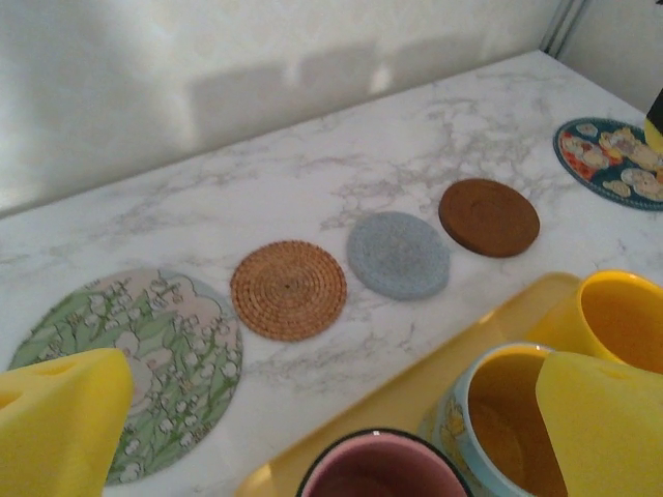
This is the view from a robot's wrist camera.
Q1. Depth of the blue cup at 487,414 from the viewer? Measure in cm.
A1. 31.2 cm, roughly.

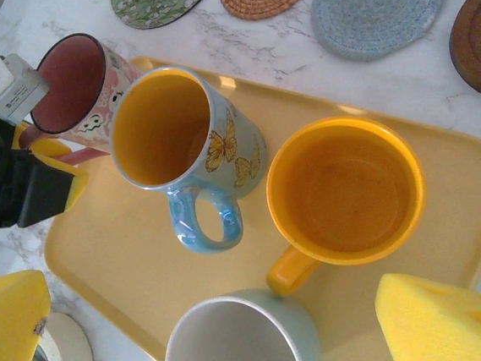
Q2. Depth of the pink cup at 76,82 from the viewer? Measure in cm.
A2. 30.2 cm, roughly.

